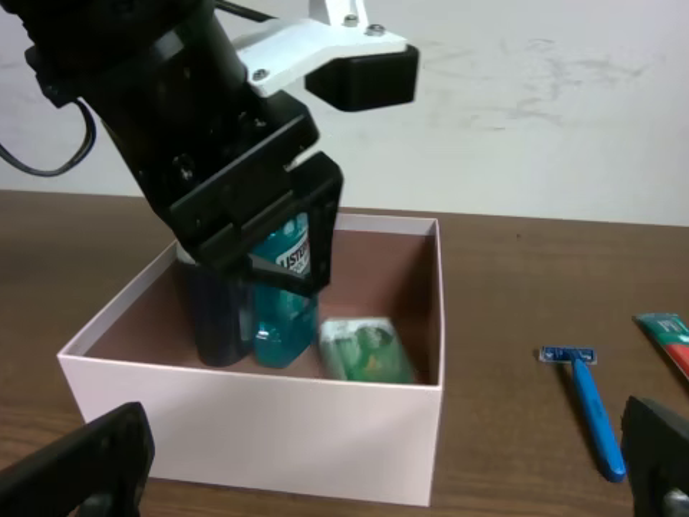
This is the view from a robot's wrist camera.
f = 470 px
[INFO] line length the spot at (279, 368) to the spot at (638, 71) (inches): 19.8
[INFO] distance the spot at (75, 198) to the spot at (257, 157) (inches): 24.4
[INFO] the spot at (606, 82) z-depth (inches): 20.2
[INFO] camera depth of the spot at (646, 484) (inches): 3.2
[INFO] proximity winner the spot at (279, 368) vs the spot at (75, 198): spot at (279, 368)
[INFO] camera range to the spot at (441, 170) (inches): 23.5
